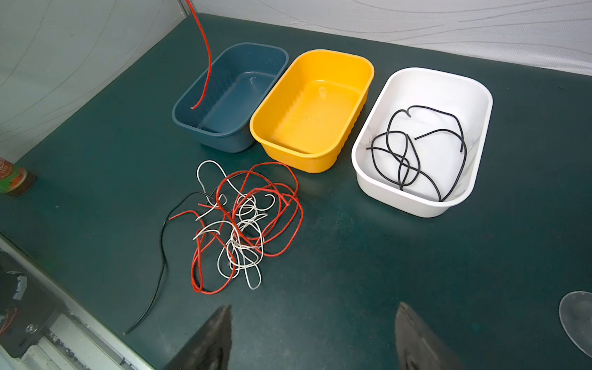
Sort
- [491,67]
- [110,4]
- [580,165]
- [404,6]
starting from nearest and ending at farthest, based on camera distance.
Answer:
[580,165] → [491,67] → [404,6] → [110,4]

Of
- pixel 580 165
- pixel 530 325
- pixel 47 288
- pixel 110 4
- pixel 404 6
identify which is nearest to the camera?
pixel 530 325

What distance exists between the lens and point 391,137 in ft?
1.36

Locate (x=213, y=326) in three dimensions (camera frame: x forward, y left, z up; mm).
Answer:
(81, 27, -45)

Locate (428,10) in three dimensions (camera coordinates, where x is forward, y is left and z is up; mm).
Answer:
(486, -289, 356)

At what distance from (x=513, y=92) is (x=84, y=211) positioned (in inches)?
32.99

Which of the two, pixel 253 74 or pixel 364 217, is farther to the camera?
pixel 253 74

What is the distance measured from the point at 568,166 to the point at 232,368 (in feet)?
1.82

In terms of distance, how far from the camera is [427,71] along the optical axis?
1.290 ft

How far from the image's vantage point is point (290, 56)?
0.60m

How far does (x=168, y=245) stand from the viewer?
39.7 centimetres

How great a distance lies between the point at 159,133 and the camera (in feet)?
1.76

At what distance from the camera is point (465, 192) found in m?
0.28

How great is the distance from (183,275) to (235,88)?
0.39m

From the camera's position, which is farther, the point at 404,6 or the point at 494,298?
the point at 404,6

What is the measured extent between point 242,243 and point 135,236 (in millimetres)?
192

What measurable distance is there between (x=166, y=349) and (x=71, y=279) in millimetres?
210

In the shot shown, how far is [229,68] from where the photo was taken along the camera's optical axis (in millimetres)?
551

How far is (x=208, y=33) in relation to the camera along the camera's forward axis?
0.73 meters

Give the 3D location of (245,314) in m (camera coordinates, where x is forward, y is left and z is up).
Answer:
(0.322, 0.066, -0.164)

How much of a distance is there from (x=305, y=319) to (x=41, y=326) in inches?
15.01

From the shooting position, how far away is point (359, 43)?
578mm

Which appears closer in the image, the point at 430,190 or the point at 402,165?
the point at 430,190
